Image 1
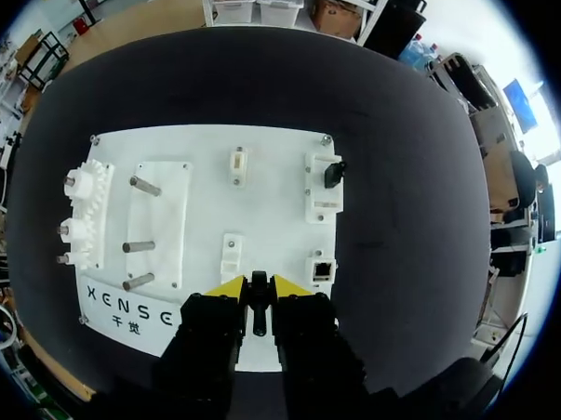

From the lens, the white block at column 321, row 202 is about 0.161 meters away.
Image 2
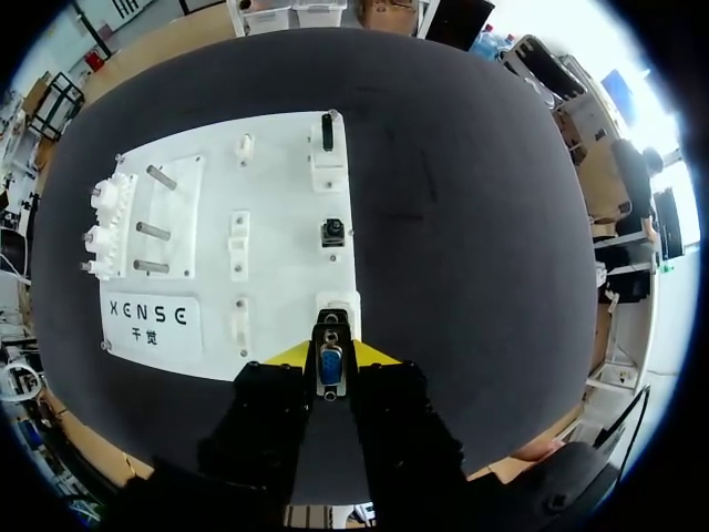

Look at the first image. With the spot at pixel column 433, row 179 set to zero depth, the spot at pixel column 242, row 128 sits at -0.041 meters.
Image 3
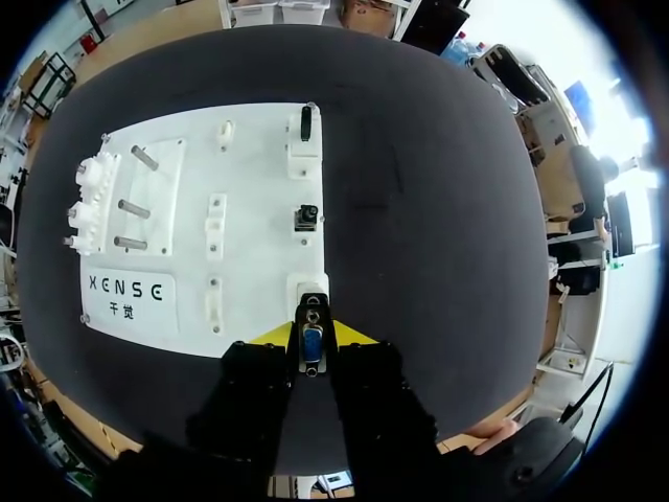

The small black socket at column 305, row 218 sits 0.164 meters from the camera.
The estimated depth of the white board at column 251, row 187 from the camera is 0.185 meters.
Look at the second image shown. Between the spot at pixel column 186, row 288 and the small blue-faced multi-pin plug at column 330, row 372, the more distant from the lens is the spot at pixel column 186, row 288.
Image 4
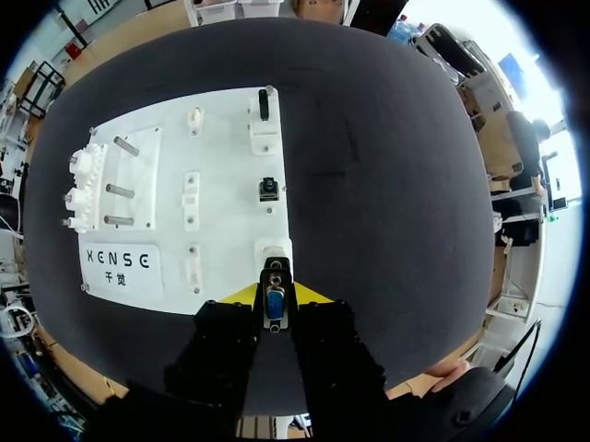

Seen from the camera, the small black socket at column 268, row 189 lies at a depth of 0.162 meters.
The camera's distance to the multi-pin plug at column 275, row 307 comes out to 0.096 meters.
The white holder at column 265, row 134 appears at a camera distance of 0.171 meters.
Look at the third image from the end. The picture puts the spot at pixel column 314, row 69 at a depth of 0.219 meters.
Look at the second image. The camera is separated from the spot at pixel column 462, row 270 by 0.205 meters.
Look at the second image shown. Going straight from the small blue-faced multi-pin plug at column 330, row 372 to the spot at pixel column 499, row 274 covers 0.209 meters.
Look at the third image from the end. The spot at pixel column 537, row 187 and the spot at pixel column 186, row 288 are 0.431 meters apart.
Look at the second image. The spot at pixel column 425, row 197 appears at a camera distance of 0.210 meters.
